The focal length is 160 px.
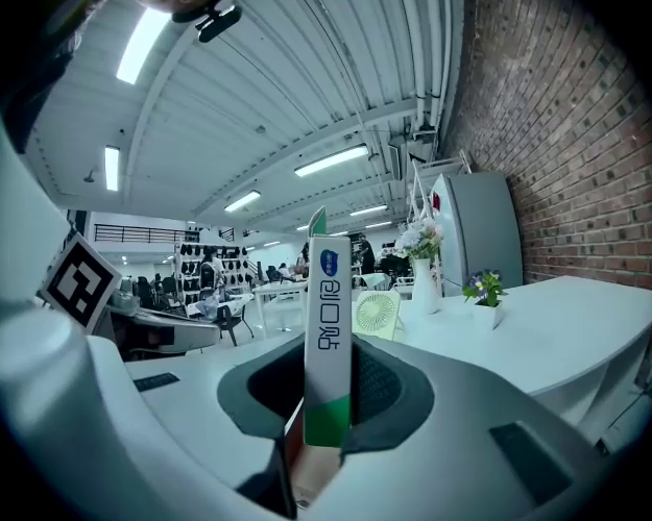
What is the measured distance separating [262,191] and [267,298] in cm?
323.8

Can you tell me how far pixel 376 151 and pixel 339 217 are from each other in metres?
2.300

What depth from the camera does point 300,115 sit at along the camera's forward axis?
1571mm

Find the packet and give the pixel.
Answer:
(329,339)

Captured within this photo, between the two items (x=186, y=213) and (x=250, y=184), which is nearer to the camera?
(x=250, y=184)

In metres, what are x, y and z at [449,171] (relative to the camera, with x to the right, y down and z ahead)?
(1.391, -1.005, 1.359)

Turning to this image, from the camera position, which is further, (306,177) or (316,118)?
(306,177)

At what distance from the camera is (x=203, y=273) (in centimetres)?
314.8

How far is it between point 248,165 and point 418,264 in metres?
3.080

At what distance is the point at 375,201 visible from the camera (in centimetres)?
418.7

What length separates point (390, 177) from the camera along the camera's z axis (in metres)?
3.161

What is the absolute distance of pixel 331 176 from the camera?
10.570 feet

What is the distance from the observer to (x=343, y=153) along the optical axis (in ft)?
6.425

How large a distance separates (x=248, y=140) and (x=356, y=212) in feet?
10.505

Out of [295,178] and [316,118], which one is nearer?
[316,118]

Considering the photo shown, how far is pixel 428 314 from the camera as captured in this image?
0.486 metres

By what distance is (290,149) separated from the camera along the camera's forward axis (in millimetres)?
2088

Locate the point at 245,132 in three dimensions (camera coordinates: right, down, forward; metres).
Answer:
(-1.124, -1.769, 1.687)
